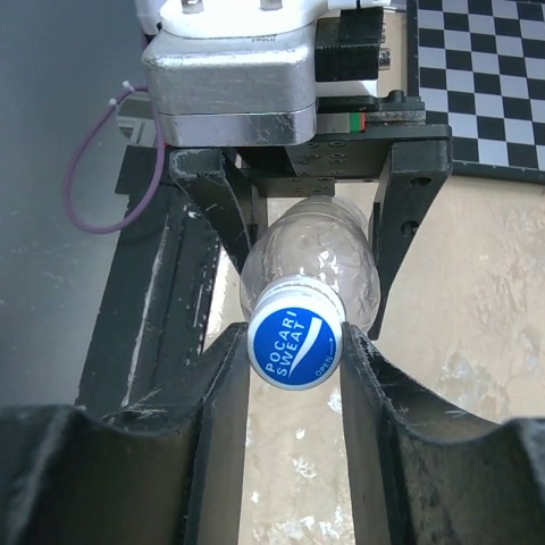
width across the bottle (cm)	6
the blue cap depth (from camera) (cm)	13
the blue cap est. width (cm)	3
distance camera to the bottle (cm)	14
